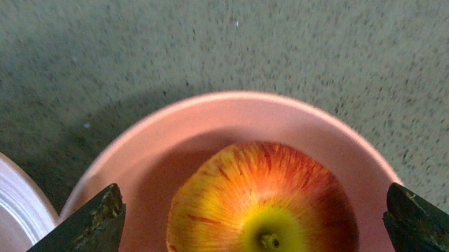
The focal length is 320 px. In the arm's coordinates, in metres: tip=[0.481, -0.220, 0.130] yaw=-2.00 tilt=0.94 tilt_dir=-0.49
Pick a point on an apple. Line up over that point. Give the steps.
Apple: at (262, 231)
Spot straight below the gripper: (246, 189)
Error right in the image ≈ 0.005 m
Error up in the image ≈ -0.013 m
Image right, in the arm's axes = (cos(yaw), sin(yaw)) = (cos(-2.00), sin(-2.00)) = (-0.416, -0.909)
Image up, in the arm's axes = (-sin(yaw), cos(yaw)) = (0.909, -0.416)
Move = error right * image right + error up * image up = 0.005 * (-0.416, -0.909) + (-0.013) * (0.909, -0.416) = (-0.014, 0.001) m
Target = tip + move = (0.481, -0.220) + (-0.014, 0.001) = (0.467, -0.219) m
Distance to move = sqrt((-0.014)^2 + 0.001^2) = 0.014 m
Lined up already (within 0.02 m)? 0.014 < 0.02, so yes
